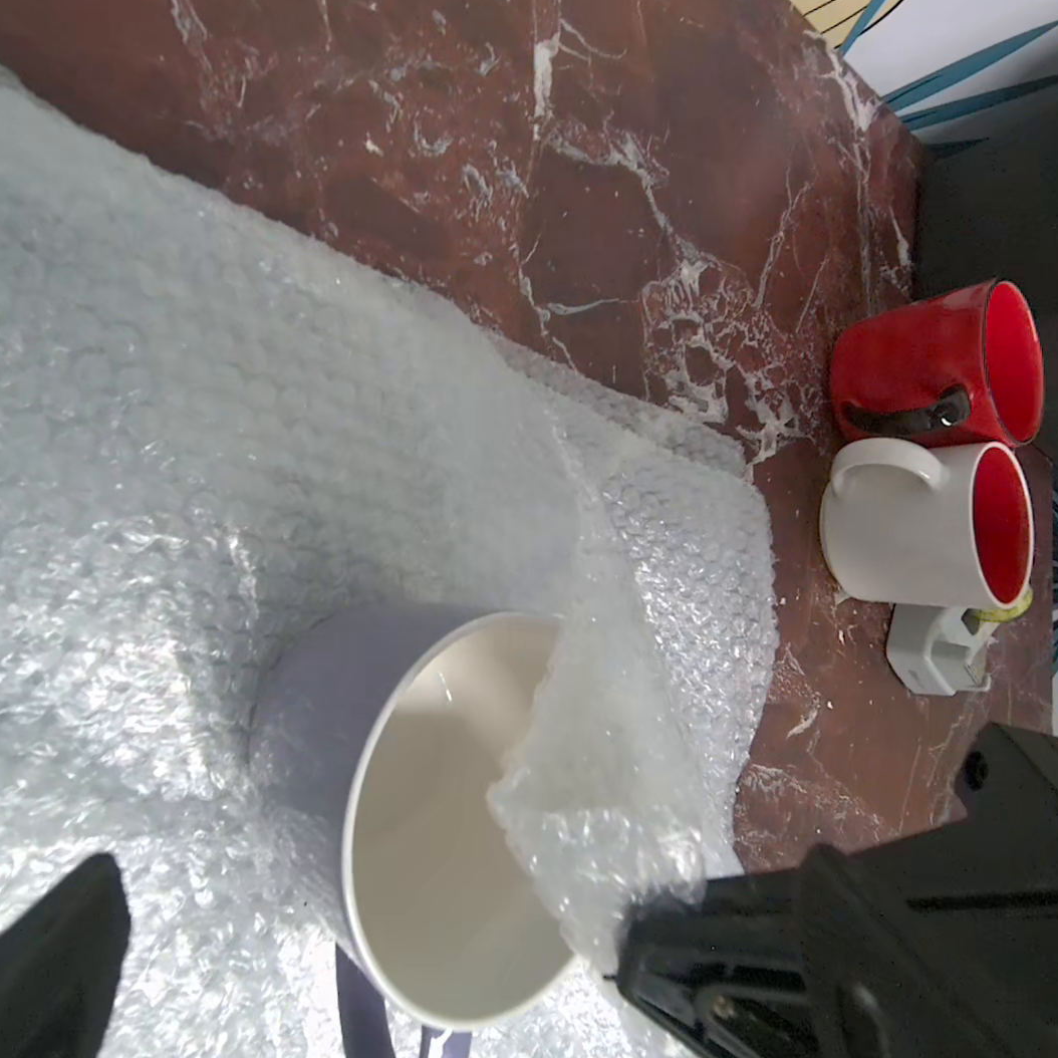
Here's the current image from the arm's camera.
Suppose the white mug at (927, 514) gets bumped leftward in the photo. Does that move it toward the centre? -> Yes.
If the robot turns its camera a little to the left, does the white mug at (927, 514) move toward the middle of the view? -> No.
